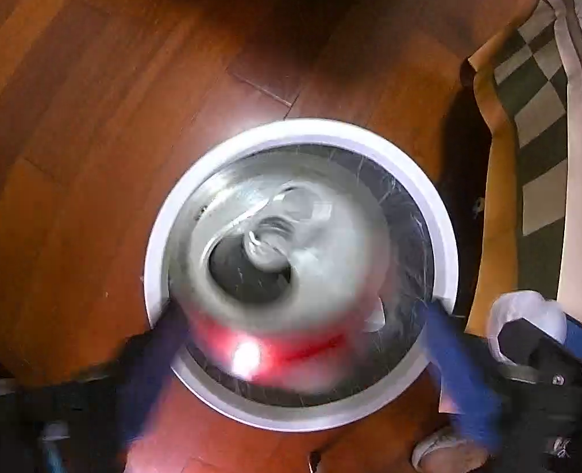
Along the camera's viewing axis, point (240, 392) is 27.8 centimeters out.
Out of point (383, 423) and point (501, 280), closest to the camera is point (501, 280).
Comparing point (196, 189) with point (247, 10), the object at greater depth is point (247, 10).
In camera coordinates, point (427, 197) has a depth of 27.1 centimeters.
